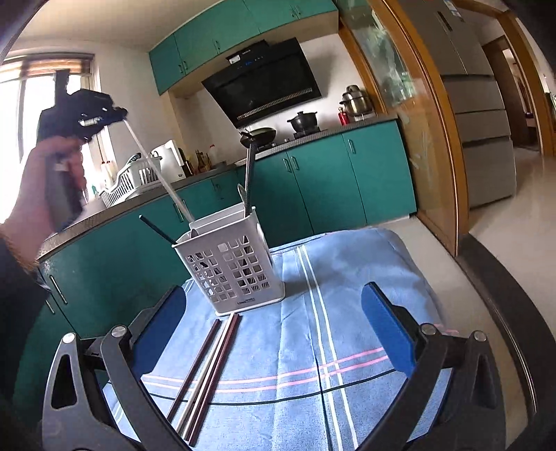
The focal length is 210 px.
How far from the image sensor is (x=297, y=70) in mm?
1461

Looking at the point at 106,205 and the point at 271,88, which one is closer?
the point at 106,205

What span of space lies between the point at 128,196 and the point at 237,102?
1365 mm

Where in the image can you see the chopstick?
[163,180]

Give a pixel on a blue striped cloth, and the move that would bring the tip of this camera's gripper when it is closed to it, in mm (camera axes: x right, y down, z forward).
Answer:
[348, 312], offset (100, 85, 138)

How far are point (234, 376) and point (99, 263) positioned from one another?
626 mm

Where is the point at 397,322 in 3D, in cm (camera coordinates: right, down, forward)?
(4.9, 3.9, 6.9)

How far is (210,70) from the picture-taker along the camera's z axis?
1.577 metres

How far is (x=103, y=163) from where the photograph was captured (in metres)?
1.079

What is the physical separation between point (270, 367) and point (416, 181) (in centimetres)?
153.8

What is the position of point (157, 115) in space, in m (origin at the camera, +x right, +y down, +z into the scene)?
(-1.075, -1.008, 1.556)

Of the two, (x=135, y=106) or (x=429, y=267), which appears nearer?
(x=429, y=267)

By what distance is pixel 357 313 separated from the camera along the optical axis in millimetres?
258

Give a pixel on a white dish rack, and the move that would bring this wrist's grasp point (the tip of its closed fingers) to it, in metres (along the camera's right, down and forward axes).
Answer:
[132,180], offset (-0.670, -0.244, 0.697)

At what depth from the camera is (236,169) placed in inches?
63.26

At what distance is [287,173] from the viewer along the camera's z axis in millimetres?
1538

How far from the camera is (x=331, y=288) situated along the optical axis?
0.331m

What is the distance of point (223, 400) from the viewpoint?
188 mm

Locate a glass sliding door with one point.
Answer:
(410, 104)

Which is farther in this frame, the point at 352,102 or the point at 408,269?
the point at 352,102

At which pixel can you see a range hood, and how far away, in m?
[264, 83], 1.579 m

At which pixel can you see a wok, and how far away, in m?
(259, 134), 1.612 m

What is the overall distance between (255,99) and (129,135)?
1143mm
